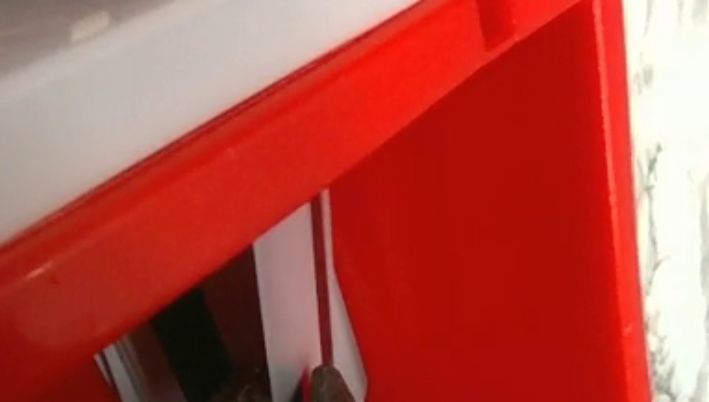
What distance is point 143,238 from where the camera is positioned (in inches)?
2.49

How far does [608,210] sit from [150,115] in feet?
0.294

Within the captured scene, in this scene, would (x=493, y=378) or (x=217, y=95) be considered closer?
(x=217, y=95)

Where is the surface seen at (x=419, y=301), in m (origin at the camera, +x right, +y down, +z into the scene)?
(0.013, 0.021, 0.165)

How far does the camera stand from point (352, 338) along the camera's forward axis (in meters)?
0.179

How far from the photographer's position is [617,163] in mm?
131

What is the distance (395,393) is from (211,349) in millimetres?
63

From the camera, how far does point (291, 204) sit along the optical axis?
0.248ft

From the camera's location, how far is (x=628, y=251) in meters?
0.138

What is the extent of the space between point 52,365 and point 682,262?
371 millimetres

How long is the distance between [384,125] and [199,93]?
0.076 feet

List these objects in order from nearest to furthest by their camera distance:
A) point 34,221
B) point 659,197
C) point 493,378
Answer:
point 34,221 < point 493,378 < point 659,197

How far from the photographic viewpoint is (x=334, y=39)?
80 mm

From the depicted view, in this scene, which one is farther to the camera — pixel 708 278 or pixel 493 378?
pixel 708 278

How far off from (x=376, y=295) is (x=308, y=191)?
0.098 m

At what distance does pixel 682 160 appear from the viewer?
0.369 metres

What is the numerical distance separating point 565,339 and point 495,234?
0.024 m

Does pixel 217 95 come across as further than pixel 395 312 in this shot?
No

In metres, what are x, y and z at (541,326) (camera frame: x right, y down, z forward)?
(0.035, 0.024, 0.150)

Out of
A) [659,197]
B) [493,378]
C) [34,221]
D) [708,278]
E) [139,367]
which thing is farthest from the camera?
[708,278]

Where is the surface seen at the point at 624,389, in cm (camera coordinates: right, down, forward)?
(5.0, 3.5, 14.7)

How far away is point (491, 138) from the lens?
0.137 meters

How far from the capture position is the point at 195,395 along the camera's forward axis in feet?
0.456
